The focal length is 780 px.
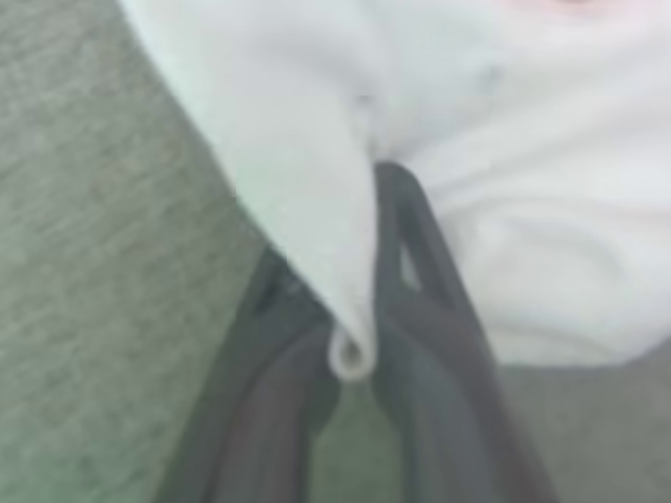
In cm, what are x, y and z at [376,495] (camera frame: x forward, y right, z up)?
(9.7, 0.5, -2.9)

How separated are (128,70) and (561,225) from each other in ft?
0.194

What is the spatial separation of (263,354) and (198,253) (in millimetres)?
28

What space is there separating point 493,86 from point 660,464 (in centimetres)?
5.2

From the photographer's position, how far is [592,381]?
3.94 inches

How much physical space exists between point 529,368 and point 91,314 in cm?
5.5

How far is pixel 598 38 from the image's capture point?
90 millimetres

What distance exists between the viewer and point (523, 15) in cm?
8.8

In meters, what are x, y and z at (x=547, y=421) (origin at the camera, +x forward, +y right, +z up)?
(0.099, 0.026, -0.021)

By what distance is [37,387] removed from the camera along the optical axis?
97mm

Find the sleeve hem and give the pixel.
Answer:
[351, 277]

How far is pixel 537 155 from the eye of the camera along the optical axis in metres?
0.094

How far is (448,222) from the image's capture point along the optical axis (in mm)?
94

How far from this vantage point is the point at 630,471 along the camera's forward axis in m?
0.099

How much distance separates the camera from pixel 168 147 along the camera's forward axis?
0.331 feet
